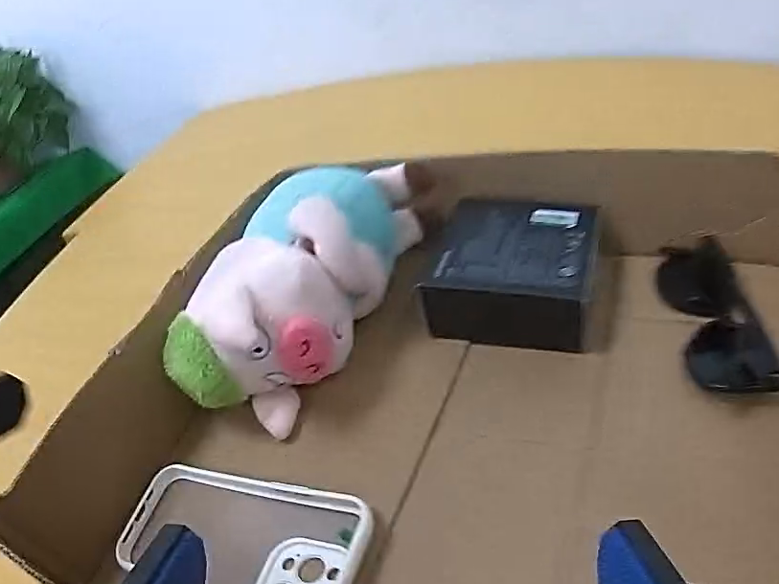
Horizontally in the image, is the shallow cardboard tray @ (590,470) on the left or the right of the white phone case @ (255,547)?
Right
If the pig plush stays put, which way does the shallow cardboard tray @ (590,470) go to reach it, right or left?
Left
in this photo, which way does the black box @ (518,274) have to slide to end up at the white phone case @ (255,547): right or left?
Left
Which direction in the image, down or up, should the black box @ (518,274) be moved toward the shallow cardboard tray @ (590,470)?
Down
